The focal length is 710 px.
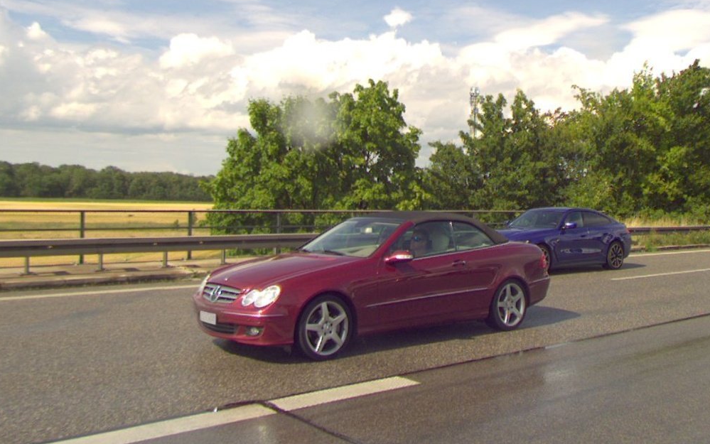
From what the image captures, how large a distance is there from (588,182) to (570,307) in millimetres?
22798

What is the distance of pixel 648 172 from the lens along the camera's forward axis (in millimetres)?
33394

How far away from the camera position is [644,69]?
1394 inches

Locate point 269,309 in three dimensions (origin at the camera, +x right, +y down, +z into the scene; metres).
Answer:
(-0.79, 0.78, 6.61)

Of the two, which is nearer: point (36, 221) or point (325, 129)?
point (36, 221)

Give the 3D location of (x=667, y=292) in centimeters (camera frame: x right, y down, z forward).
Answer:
(527, 114, 1169)

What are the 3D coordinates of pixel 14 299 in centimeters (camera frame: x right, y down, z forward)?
(-502, 110, 1071)

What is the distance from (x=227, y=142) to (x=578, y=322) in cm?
1895

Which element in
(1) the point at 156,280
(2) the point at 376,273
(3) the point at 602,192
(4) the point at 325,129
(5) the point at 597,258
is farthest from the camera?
(3) the point at 602,192

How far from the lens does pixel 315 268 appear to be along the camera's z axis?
6960 mm

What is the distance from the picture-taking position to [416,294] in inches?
295

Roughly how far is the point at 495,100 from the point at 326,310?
27993 millimetres

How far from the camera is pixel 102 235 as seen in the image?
15039 millimetres

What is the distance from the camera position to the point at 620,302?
1060 centimetres

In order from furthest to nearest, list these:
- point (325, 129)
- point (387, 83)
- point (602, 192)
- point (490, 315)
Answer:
point (602, 192) > point (387, 83) > point (325, 129) > point (490, 315)

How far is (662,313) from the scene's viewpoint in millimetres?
9485

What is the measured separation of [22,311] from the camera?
381 inches

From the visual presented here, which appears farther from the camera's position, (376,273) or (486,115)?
(486,115)

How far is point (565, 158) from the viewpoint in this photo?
32.6m

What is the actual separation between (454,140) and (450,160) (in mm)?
1028

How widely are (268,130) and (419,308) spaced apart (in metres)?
18.4

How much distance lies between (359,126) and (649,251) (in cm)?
1071

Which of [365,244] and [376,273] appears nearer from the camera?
[376,273]
